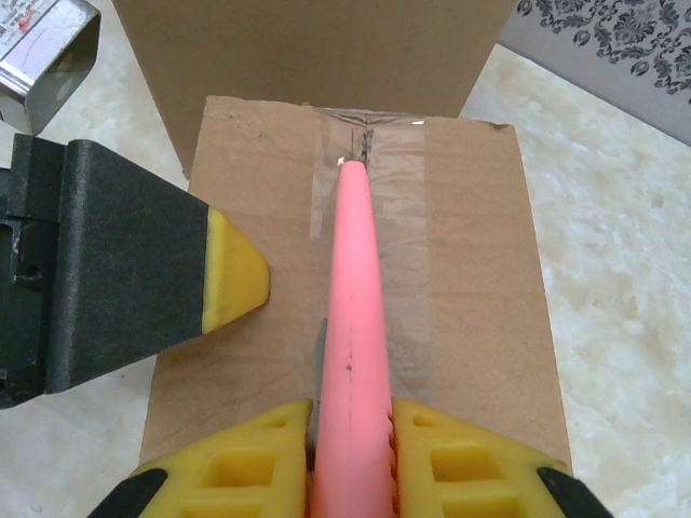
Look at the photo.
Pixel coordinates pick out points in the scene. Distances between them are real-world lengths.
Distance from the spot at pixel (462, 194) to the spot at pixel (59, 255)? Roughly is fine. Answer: About 13 centimeters.
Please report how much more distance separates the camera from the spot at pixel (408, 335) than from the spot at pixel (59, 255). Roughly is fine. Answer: 5 centimeters behind.
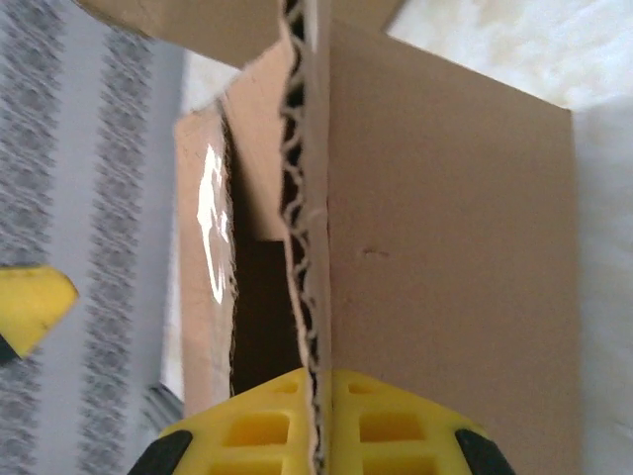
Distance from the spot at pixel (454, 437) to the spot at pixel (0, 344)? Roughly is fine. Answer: About 28 centimeters.
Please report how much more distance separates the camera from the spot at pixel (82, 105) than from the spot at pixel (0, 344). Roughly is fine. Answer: 39 centimeters behind.
